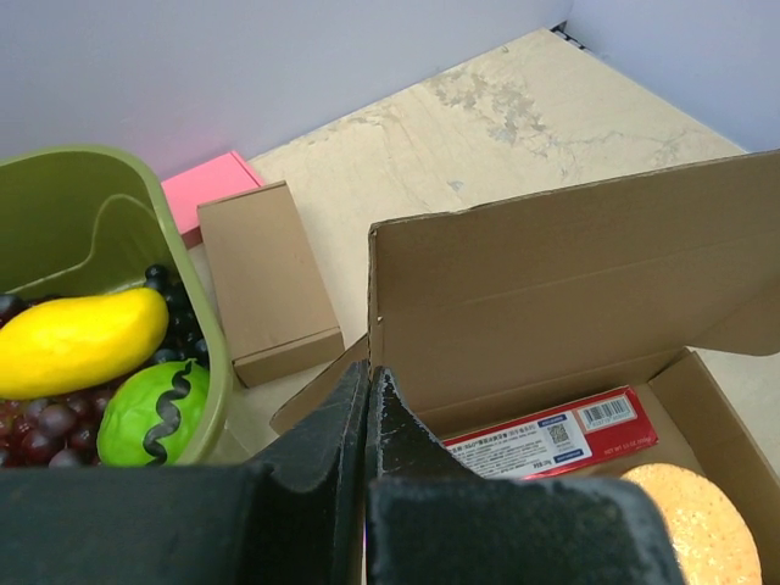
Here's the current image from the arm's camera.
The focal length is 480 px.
Q: Nudging the round orange sponge so it sits further from the image's vertical centre line means moving it which way, left or right?
A: right
Q: To get the round orange sponge out of the picture by the longest sideways route, do I slide it left or right?
A: left
